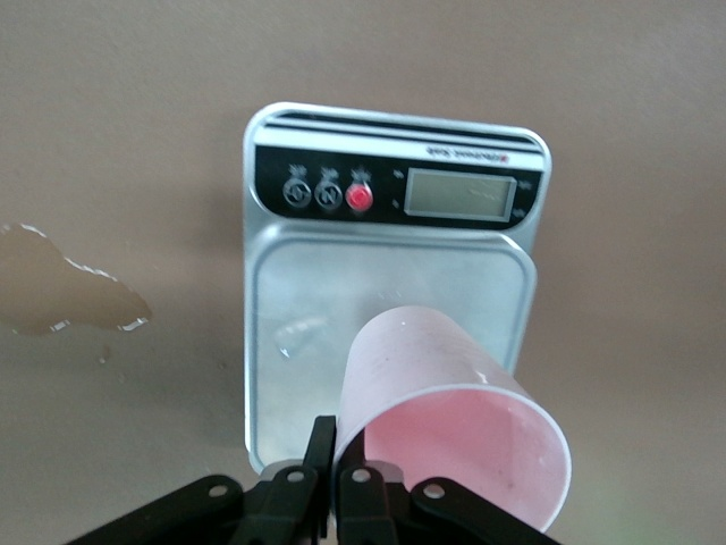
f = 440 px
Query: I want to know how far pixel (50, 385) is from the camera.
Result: 24.4 centimetres
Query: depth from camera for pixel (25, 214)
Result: 20.8 centimetres
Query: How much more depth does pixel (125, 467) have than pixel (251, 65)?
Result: 7.6 centimetres
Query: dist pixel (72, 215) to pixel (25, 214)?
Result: 2.0 centimetres
